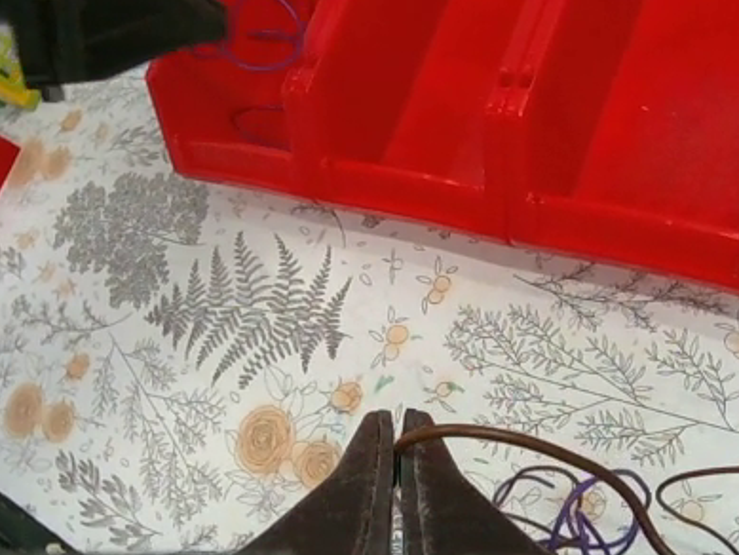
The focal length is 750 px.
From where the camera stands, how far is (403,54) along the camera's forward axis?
44.6 centimetres

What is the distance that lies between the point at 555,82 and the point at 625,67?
0.077 meters

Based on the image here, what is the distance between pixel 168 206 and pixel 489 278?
0.831ft

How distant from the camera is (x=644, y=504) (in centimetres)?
31.3

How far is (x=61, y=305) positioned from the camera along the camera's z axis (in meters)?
0.553

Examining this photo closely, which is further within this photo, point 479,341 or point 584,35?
point 479,341

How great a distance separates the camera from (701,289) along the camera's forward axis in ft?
1.101

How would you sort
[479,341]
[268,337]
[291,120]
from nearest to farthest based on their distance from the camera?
[479,341], [291,120], [268,337]

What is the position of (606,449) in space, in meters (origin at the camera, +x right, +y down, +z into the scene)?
(0.108, 0.078, 0.330)

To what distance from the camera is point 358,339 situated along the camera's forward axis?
1.369ft

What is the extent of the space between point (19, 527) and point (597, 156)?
43.6cm

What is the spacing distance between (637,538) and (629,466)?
0.103ft

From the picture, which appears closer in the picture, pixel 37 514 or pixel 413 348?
pixel 413 348

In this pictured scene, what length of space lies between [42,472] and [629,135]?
424mm

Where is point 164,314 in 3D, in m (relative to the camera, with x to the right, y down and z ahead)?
(-0.135, 0.025, 0.498)

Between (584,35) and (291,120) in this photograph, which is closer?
(584,35)

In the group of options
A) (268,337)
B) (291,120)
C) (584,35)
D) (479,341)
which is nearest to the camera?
(584,35)

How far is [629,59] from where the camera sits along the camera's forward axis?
395 mm

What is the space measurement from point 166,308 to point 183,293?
1.6 centimetres

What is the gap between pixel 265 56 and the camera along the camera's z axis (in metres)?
0.517

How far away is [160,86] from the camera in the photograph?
0.464 metres

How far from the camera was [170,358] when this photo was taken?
48.2 cm

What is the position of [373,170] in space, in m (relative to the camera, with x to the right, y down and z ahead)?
(0.002, -0.055, 0.394)
